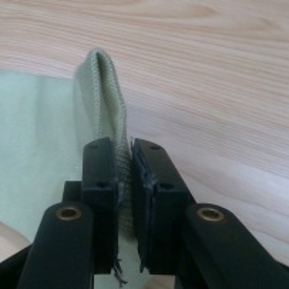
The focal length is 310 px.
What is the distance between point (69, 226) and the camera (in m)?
0.066

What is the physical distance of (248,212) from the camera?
162mm

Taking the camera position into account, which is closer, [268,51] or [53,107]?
[53,107]

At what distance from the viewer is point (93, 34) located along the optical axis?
20.7cm

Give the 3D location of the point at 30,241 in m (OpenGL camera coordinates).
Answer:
(-0.059, -0.051, -0.153)

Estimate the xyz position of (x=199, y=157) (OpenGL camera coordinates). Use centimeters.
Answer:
(2.9, -0.7, -17.3)

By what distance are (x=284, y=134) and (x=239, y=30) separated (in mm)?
73

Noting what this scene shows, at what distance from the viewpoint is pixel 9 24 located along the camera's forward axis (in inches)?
8.33

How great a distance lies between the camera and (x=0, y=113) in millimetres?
175

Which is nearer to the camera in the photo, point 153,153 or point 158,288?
point 153,153

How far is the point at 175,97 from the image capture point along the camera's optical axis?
18.8 cm

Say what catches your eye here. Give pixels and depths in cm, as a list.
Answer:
- ribbed cuff [107, 103]: 12.7 cm

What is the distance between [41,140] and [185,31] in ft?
0.377

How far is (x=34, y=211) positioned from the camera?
0.157 meters

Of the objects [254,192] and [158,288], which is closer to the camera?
[158,288]

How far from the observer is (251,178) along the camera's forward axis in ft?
0.556

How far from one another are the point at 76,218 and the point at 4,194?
11.1cm

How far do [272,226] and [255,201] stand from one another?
0.014m
